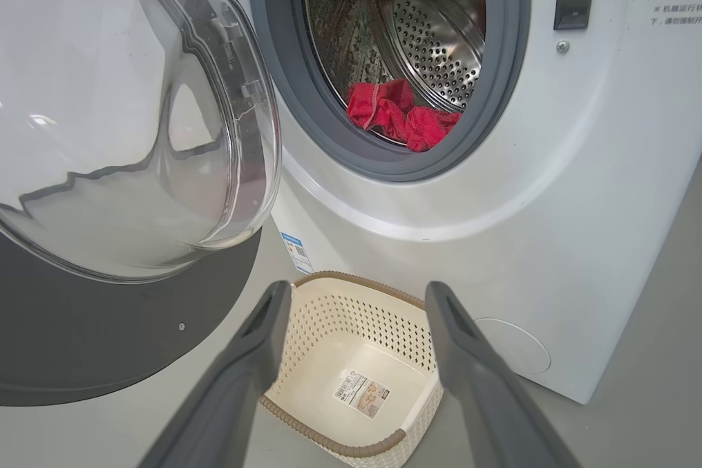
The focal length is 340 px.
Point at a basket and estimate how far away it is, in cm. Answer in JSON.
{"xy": [355, 392], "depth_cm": 51.4}
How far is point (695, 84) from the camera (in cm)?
19.1
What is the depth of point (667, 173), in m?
0.226
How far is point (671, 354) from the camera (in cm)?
45.2
